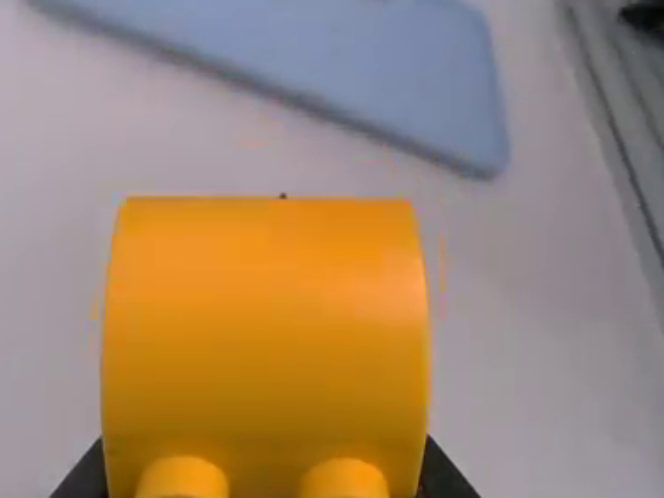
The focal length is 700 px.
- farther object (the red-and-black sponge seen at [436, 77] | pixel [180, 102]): no red-and-black sponge visible
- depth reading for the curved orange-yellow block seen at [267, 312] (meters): 0.070
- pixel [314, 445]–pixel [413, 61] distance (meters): 0.552
